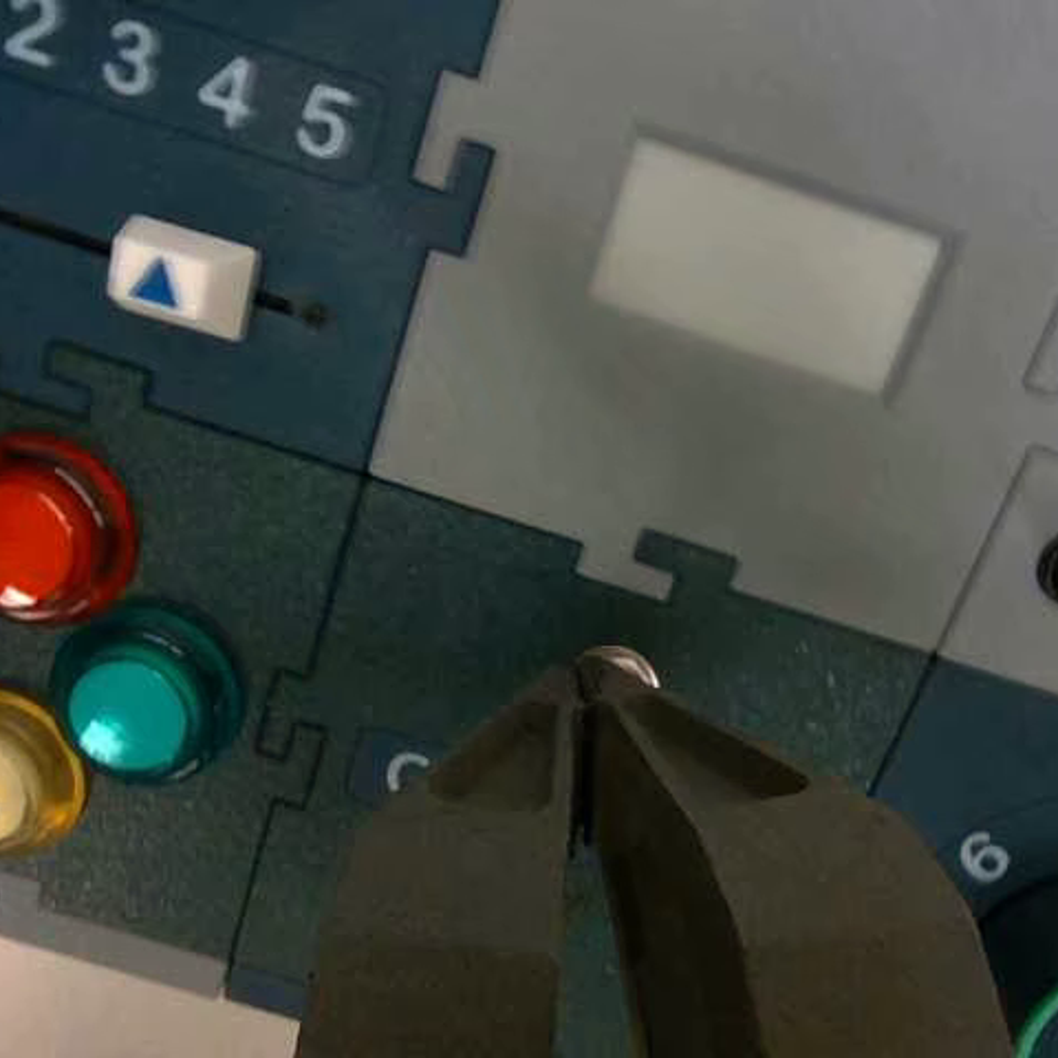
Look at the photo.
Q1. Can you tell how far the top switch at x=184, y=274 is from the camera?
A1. about 132 mm

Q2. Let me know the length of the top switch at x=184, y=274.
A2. about 20 mm

